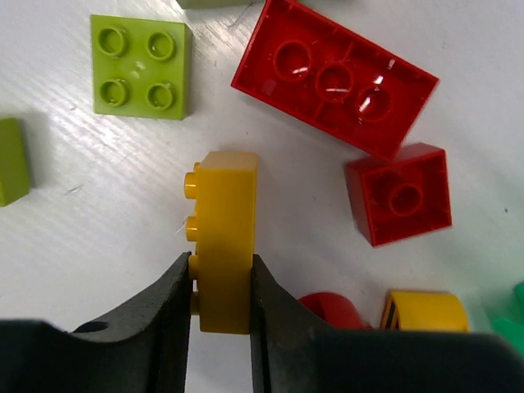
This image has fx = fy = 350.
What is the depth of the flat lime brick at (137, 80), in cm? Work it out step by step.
Actual span ≈ 3.1 cm
Opposite edges: (135, 116), (142, 19)
Apparent span = √((142 - 135)² + (116 - 19)²) = 97 px
Distance = focal length · actual span / apparent span = 350 · 3.1 / 97 = 11.2 cm
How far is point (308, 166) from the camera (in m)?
0.148
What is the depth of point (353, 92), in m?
0.119
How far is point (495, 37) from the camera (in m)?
0.131
